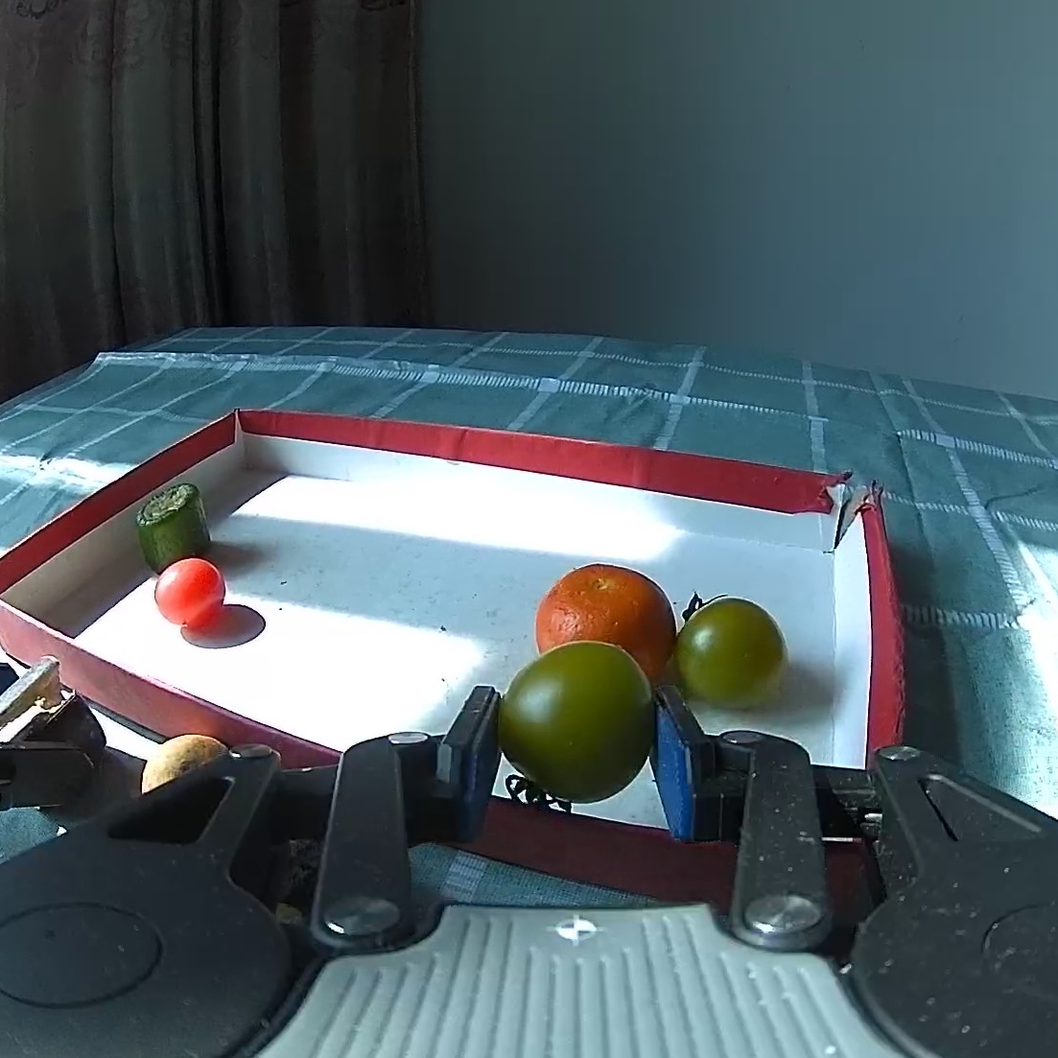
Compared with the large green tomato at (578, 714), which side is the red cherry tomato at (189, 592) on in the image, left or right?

left

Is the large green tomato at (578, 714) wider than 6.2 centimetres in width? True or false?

false

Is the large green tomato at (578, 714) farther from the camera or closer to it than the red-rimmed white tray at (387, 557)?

closer

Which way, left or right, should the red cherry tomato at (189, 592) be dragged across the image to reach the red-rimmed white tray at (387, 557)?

right

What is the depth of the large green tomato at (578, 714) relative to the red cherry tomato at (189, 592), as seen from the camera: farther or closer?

closer

